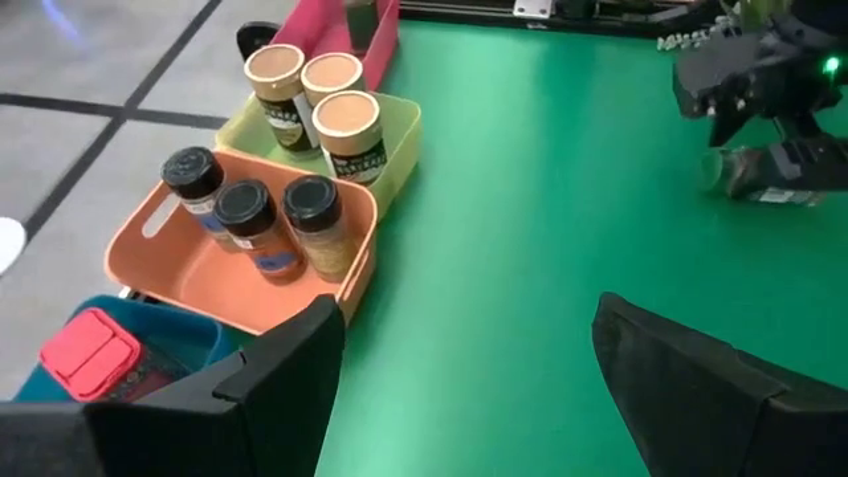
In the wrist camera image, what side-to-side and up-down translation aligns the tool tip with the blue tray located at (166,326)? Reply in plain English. Shift it 236 millimetres left and 137 millimetres down.
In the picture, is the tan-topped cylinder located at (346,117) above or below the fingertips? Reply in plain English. The tan-topped cylinder located at (346,117) appears above the fingertips in the picture.
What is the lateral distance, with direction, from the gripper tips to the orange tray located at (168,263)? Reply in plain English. Around 255 millimetres left.
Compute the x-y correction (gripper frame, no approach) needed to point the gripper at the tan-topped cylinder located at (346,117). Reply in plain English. It's 82 millimetres left and 30 millimetres up.
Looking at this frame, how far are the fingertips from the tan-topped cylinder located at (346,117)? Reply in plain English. 305 millimetres.
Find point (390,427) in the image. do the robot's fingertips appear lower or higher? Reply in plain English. The robot's fingertips are higher in the image.
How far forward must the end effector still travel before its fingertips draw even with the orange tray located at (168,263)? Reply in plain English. Something like 274 millimetres.
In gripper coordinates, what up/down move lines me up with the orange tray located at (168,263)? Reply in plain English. The gripper should go 100 millimetres down.
